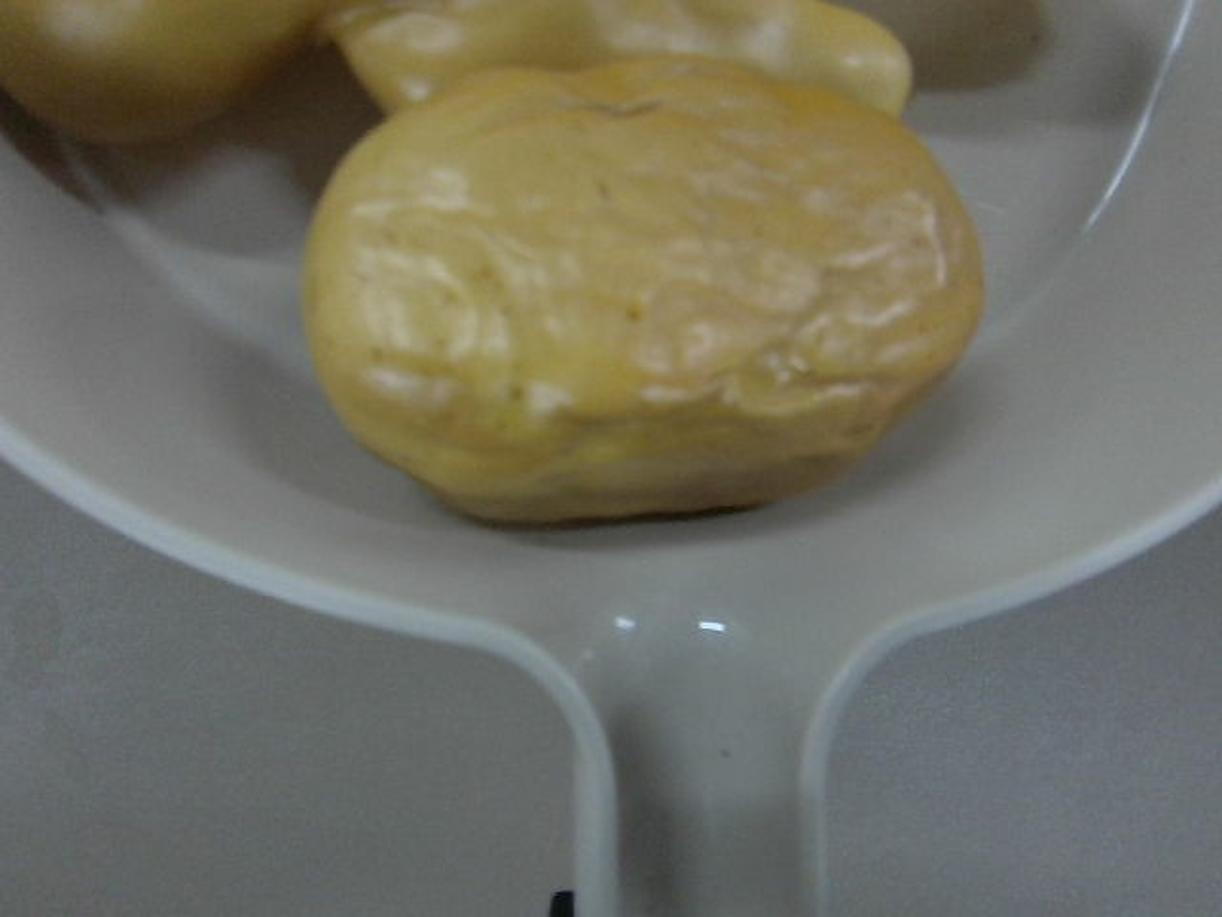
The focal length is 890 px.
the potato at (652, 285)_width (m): 0.060
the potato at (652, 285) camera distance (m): 0.100
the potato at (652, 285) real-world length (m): 0.090
